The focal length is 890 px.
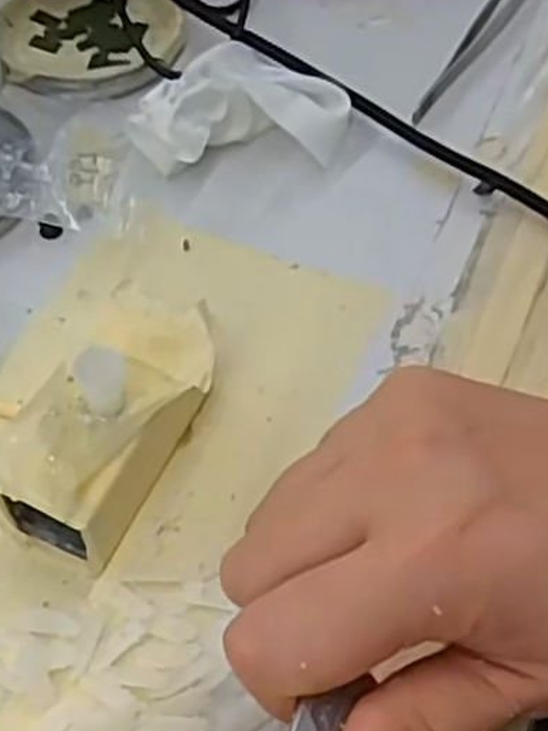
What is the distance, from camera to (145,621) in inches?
9.83

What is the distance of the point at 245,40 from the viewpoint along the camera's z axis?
15.73 inches

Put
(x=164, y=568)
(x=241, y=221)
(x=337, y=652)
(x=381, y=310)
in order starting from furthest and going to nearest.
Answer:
(x=241, y=221)
(x=381, y=310)
(x=164, y=568)
(x=337, y=652)

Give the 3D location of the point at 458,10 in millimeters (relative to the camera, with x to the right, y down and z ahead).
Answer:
(82, -156, 437)

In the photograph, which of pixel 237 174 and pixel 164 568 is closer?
pixel 164 568

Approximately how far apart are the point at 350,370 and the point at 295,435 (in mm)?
33

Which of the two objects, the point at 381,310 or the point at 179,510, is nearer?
the point at 179,510

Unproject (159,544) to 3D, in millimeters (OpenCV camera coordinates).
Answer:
(-35, 56, 268)

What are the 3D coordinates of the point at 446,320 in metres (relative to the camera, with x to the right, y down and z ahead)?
(0.061, -0.014, 0.327)

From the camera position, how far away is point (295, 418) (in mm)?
299

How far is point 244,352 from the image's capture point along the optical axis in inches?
12.32

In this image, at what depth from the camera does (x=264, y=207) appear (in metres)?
0.365

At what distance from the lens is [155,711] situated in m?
0.233

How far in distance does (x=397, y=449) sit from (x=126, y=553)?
4.45 inches

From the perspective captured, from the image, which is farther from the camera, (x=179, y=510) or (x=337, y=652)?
(x=179, y=510)

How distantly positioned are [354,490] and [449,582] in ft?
0.096

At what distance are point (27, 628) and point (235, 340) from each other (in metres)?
0.122

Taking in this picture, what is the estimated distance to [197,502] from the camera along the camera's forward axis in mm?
278

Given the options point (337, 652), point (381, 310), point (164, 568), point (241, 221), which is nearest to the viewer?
point (337, 652)

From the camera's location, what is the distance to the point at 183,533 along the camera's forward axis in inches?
10.66

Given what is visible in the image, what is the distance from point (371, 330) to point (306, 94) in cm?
11.2

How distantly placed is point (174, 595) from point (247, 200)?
17.1 centimetres

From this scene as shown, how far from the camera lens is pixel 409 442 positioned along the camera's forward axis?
0.611 ft
